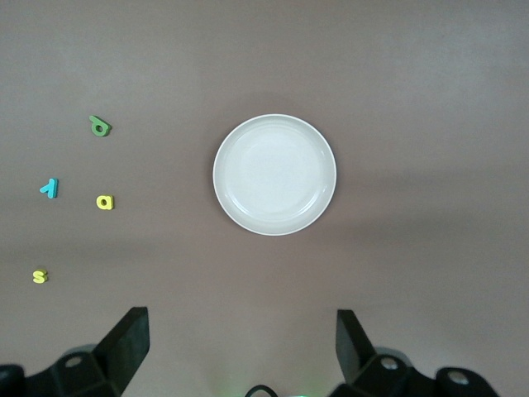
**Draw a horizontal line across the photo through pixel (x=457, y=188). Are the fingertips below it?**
Yes.

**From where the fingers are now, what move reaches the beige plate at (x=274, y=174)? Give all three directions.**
My fingers reach the beige plate at (x=274, y=174) once I move 2.8cm to the right, 5.8cm up and 38.1cm forward.

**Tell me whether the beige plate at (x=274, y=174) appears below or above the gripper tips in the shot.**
In the shot, the beige plate at (x=274, y=174) is above the gripper tips.

